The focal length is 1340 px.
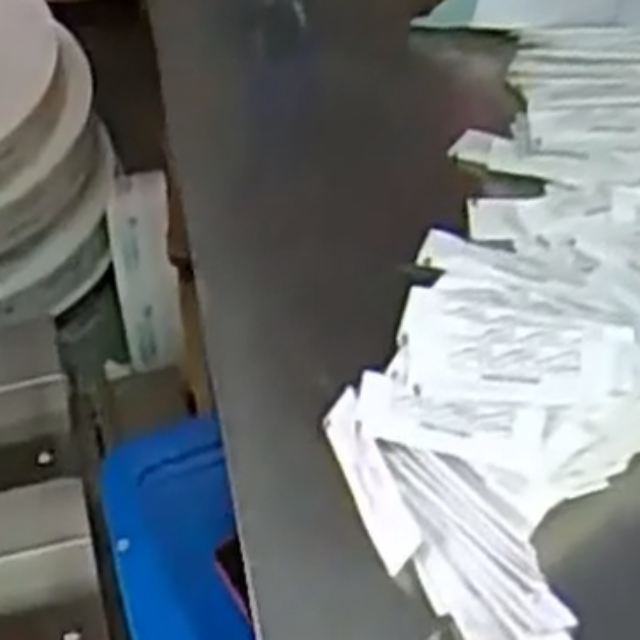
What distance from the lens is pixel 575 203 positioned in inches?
30.89

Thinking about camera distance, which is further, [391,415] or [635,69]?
[635,69]

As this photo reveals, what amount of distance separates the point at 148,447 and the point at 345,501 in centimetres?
23.4

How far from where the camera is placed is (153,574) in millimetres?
853

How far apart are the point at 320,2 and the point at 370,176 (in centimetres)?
33.0

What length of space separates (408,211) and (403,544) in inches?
10.75

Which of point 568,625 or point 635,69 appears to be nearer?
point 568,625

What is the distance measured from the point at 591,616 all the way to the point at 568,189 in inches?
10.46

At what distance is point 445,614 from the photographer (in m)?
0.626

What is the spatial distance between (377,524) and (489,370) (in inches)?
3.61

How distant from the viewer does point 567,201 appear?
0.786 m

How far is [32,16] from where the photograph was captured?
1.410 metres

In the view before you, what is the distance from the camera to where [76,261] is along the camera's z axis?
1440mm

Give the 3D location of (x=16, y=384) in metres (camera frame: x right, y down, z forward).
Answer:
(-0.246, 0.052, 1.086)

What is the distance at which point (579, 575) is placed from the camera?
26.05 inches

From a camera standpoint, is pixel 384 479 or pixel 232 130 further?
pixel 232 130

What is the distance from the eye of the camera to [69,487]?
943 millimetres

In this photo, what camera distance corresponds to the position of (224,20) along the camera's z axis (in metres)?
0.994

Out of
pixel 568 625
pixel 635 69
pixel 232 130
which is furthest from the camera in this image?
pixel 232 130

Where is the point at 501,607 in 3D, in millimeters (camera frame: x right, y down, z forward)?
(83, 131, 619)

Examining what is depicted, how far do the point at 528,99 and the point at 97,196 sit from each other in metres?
0.697

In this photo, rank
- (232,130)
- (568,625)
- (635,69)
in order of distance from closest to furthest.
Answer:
(568,625) → (635,69) → (232,130)

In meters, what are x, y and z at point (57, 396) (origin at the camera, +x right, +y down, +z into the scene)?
(-0.214, 0.062, 1.090)
